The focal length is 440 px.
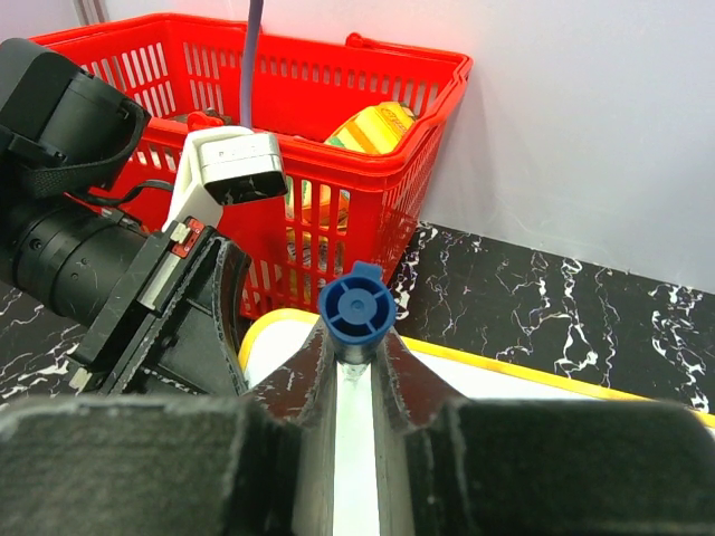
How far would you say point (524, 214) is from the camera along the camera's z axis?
1.997 feet

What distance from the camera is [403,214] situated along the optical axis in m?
0.47

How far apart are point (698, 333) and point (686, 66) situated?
30.3 cm

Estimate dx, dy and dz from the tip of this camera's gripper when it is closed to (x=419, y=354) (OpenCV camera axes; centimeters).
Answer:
(2.9, 1.9, 5.9)

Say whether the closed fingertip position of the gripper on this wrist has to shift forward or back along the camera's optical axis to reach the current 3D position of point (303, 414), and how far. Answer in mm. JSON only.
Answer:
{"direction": "back", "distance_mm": 78}

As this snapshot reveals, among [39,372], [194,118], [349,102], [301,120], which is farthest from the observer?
[301,120]

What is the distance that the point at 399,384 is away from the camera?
0.09 metres

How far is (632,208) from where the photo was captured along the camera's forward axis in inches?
21.74

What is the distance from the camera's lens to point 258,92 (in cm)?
61.3

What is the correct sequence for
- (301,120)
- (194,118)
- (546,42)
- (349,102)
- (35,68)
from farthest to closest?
(301,120)
(349,102)
(546,42)
(194,118)
(35,68)

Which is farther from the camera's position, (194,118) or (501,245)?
(501,245)

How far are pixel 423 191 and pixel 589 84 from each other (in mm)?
221

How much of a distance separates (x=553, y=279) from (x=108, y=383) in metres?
0.53

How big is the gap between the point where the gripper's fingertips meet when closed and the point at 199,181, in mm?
128

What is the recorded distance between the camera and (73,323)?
1.571ft

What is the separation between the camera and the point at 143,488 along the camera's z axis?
30 millimetres

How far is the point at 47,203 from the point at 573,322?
1.710 feet

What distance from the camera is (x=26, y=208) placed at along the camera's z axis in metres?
0.22

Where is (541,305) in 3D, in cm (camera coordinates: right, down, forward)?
(22.3, 4.1, 54.2)

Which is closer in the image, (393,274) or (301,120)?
(393,274)

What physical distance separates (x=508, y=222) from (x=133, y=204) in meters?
0.48

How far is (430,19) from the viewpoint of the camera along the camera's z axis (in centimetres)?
50.6

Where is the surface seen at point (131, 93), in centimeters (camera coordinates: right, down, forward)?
(-30.7, -23.9, 57.7)

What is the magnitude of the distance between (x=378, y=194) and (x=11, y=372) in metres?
0.41

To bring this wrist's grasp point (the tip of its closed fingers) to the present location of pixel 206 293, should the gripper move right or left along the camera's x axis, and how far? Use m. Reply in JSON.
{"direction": "left", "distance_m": 0.078}

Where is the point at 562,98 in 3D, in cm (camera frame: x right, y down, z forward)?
(23.4, -20.3, 50.7)

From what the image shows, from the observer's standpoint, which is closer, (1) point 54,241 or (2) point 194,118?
(1) point 54,241
